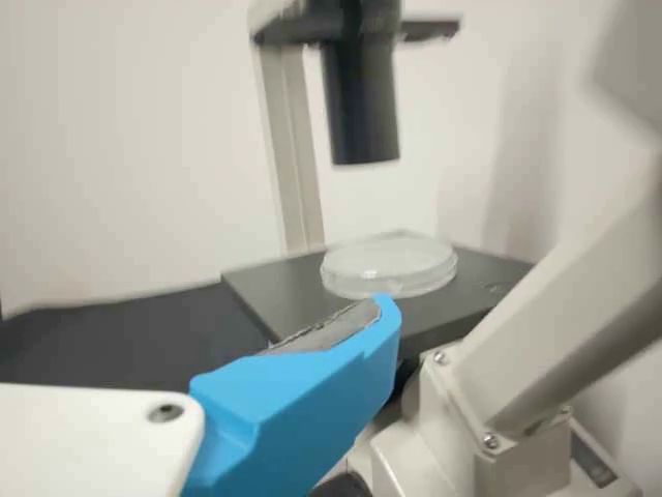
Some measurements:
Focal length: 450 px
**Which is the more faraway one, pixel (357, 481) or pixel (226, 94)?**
pixel (226, 94)

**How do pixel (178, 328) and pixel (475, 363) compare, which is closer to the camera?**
pixel (475, 363)

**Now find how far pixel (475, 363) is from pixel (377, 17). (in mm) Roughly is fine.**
197 mm

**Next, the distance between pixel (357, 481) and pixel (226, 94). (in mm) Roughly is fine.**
765 mm

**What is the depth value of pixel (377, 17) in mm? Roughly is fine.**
261 mm

